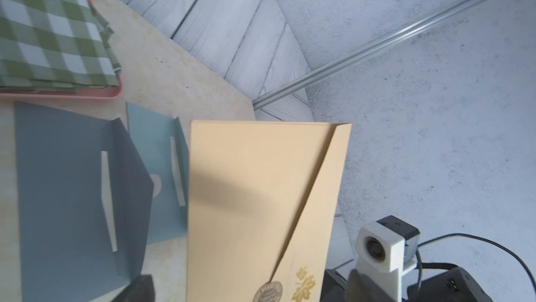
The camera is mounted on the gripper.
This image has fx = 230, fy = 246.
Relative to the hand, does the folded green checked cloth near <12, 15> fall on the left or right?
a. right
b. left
b
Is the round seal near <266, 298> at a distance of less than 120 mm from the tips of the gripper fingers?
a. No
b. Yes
b
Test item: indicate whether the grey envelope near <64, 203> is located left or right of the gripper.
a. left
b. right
a
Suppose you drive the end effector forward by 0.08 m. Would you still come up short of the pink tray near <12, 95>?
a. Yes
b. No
a
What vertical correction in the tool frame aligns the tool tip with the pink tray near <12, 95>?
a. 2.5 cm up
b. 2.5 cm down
a
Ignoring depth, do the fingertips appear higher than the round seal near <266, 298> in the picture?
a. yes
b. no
a
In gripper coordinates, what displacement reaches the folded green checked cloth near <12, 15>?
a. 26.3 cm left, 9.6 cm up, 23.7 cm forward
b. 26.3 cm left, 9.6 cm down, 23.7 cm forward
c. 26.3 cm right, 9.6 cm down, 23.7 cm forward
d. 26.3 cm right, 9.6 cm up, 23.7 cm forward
a
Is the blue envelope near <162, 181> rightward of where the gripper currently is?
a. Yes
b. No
b
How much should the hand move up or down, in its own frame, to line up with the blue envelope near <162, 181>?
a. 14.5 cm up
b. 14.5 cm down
b
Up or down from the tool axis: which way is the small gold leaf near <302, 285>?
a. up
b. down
b
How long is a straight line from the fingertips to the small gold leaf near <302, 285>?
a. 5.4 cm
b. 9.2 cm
b
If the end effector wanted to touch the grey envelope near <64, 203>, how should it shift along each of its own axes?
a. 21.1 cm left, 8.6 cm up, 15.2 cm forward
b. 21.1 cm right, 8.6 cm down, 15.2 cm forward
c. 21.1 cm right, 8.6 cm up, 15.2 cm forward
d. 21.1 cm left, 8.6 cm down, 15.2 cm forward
d
